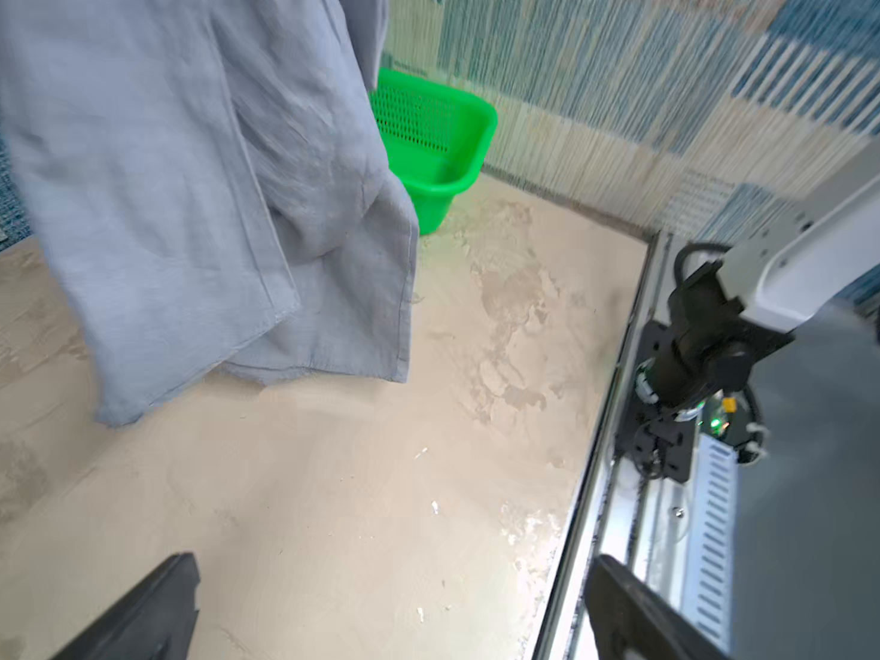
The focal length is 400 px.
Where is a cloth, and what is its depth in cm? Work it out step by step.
Position in the image: (218, 205)
Edge pixels: (29, 215), (386, 166)
Size in the image = sqrt((386 - 29)^2 + (215 - 166)^2) = 360 px
True size ≈ 18.7 cm
Depth = focal length * true size / size in the image = 400 * 18.7 / 360 = 20.8 cm
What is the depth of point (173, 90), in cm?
19.1
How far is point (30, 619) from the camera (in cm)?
29.8
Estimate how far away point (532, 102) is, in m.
0.624
